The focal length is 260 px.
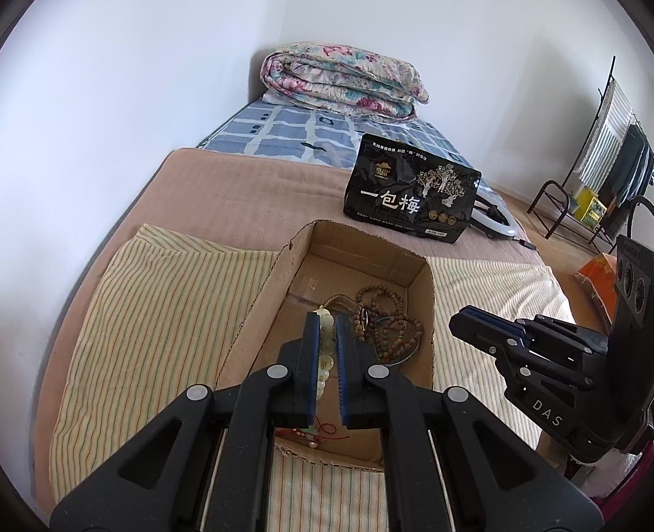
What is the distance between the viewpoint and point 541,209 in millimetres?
1734

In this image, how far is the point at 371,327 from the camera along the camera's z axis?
11.33 inches

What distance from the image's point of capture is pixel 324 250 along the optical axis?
35.6 centimetres

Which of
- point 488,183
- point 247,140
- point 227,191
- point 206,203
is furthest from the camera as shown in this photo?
point 488,183

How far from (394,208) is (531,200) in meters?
2.25

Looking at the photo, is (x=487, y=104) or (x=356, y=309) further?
(x=487, y=104)

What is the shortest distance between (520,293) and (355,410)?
20.14 inches

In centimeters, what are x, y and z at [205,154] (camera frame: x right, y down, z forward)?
(-27.0, -24.5, 49.1)

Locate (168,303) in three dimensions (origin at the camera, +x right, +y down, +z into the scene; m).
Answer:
(-0.185, 0.046, 0.259)

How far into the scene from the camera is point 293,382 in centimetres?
7.3

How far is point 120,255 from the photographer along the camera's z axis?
0.28 m

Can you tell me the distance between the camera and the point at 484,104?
1258 millimetres

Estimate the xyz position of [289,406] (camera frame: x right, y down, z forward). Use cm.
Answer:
(-1.0, 3.9, 6.5)

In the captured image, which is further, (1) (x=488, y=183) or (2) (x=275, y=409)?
(1) (x=488, y=183)

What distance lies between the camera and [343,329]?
4.17 inches

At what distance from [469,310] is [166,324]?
29.5 cm

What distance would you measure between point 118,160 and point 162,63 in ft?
0.69

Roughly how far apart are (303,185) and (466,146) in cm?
162.5

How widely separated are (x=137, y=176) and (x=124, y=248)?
17.1cm

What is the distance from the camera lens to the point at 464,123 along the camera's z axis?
4.559 ft

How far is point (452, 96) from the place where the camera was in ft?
4.13

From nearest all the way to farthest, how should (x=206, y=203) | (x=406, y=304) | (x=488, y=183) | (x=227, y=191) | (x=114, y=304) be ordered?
(x=114, y=304)
(x=406, y=304)
(x=206, y=203)
(x=227, y=191)
(x=488, y=183)

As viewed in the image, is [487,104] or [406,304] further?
[487,104]
